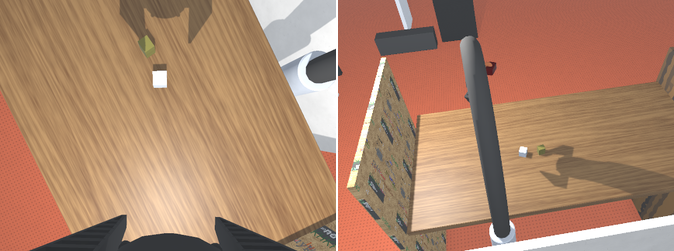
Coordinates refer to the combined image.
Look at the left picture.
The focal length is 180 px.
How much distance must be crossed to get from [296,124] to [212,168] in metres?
0.220

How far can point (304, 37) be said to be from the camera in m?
0.612

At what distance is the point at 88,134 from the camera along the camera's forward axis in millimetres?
423

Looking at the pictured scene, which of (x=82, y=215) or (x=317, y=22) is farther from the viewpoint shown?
(x=317, y=22)

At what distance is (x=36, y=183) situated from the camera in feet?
4.271

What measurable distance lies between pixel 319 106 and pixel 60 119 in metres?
0.853

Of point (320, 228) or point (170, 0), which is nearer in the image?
point (170, 0)

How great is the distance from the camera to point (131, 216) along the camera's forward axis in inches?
16.74

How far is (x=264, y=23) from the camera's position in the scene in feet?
2.448

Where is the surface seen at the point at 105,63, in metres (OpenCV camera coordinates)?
(-0.145, -0.142, 0.422)

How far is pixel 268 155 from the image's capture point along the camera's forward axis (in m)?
0.426

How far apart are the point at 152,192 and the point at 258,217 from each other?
0.257m

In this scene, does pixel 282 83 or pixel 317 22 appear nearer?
pixel 282 83

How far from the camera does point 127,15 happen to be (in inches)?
16.59

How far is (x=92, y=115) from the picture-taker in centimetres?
42.3

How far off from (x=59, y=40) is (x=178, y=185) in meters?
0.433

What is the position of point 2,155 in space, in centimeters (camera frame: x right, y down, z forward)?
(-117.4, 21.4, 129.8)
